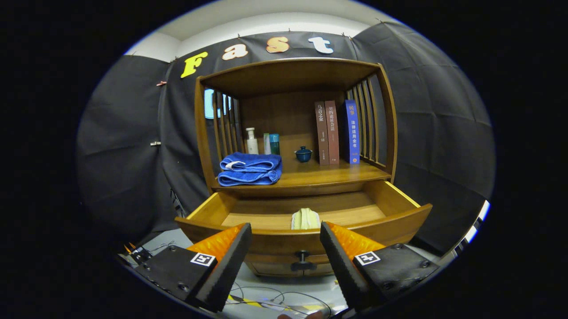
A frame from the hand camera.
Let me know how far beyond the knob at (x=303, y=255) the surface at (x=244, y=96) sits along the viewing direction. I need it in metres. Round it. Return JSON. Answer: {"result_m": 0.40}
Does the surface at (x=334, y=135) lie farther from the camera than the surface at (x=404, y=140)? Return JSON. Answer: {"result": false}
Depth of the surface at (x=357, y=68) from the viewer? I need it in metres. Round it. Return JSON. Answer: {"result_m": 0.31}
Which one is closer up, the surface at (x=202, y=109) or the surface at (x=362, y=241)? Return JSON. Answer: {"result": "surface at (x=362, y=241)"}
Check whether the distance from the camera to the surface at (x=285, y=160) exceeds 0.29 metres. Return JSON. Answer: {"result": true}
How far does the surface at (x=285, y=160) sit from the knob at (x=303, y=255)? I need it in metres. Round it. Return JSON. Answer: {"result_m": 0.53}
I want to know how far the surface at (x=244, y=96) is from the surface at (x=334, y=135). I need it in metres. Round it. Return JSON. Answer: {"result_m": 0.45}
